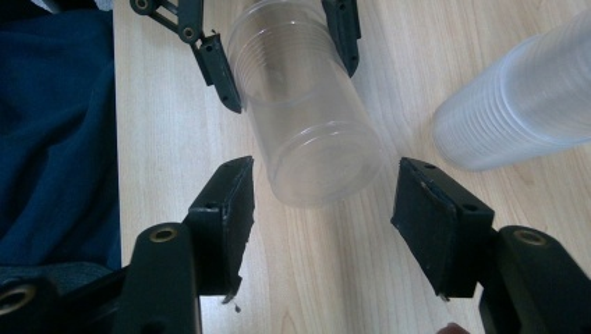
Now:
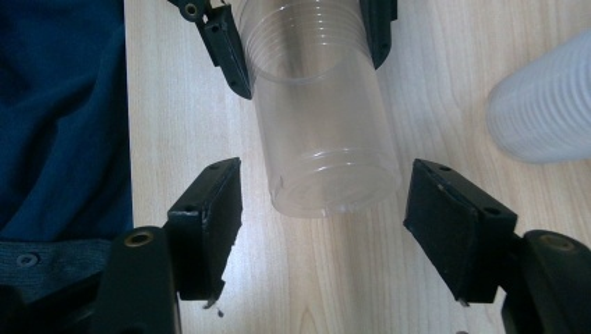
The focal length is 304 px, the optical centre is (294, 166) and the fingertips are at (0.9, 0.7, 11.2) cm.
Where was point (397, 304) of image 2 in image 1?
[368, 303]
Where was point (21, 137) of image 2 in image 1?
[13, 164]
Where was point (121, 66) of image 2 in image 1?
[111, 97]
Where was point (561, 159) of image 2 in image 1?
[495, 166]
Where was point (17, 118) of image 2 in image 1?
[10, 146]
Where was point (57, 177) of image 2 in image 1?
[47, 201]
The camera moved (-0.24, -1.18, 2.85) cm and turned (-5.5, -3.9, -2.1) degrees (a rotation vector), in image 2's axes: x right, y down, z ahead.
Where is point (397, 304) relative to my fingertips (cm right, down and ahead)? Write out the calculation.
Same point in image 1: (368, 303)
Lens distortion: small
Corrected for the turn = (368, 303) rotated by (5.5, 3.9, 2.1) degrees = (383, 274)
Parallax in y = 274 - 304 = -30 px
Pixels from centre = 274 - 166 = 108 px
Depth = (focal length · move down - pixels from centre · move ahead) / parallax = (304 · (-1.18) - 108 · 2.85) / (-30) = (-358.72 - 307.8) / (-30) = -666.52 / (-30) = 22.2 cm
Right of the camera = (x - centre x) · depth / focal length = (397 - 294) · 22.2 / 304 = 7.5 cm
Down from the camera = (y - centre y) · depth / focal length = (304 - 166) · 22.2 / 304 = 10.1 cm
Offset = (right, down, depth) - fingertips = (7.5, 10.1, 22.2) - (0.9, 0.7, 11.2) = (6.6, 9.4, 11.0) cm
If I closed now, would that point be between the fingertips? no
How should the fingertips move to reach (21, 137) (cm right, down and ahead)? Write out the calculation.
Same point in image 1: (13, 164)
Lens distortion: small
Corrected for the turn = (13, 164) rotated by (5.5, 3.9, 2.1) degrees = (48, 126)
Parallax in x = 48 - 21 = 27 px
Pixels from centre = 48 - 294 = -246 px
Depth = (focal length · move right - pixels from centre · move ahead) / parallax = (304 · (-0.24) - (-246) · 2.85) / 27 = (-72.96 - (-701.1)) / 27 = 628.14 / 27 = 23.3 cm
Right of the camera ≈ -21.2 cm
Down from the camera ≈ -2.3 cm
Offset = (right, down, depth) - fingertips = (-21.2, -2.3, 23.3) - (0.9, 0.7, 11.2) = (-22.1, -3.0, 12.1) cm
If I closed now, would that point be between the fingertips? no
